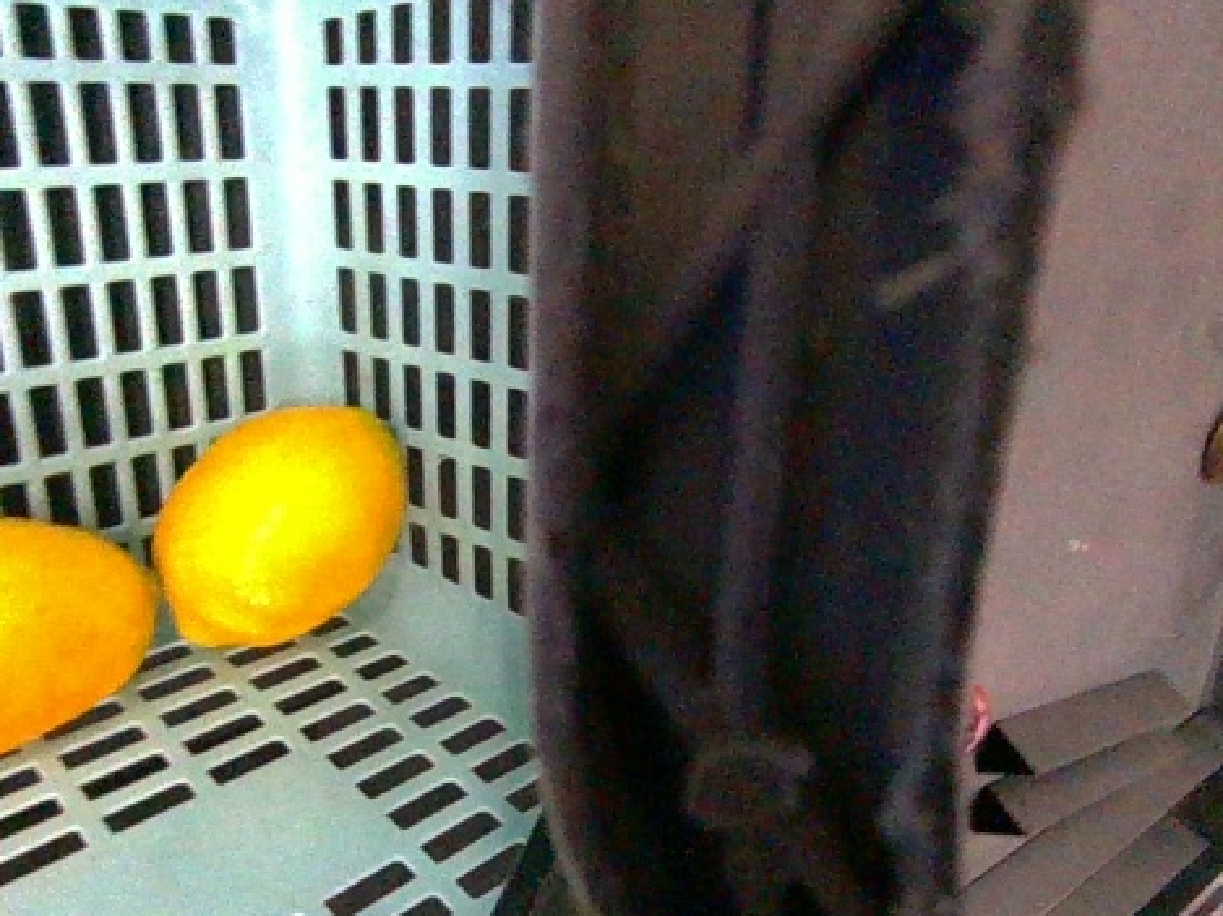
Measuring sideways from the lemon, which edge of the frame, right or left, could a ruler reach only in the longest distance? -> right
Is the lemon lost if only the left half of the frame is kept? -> no
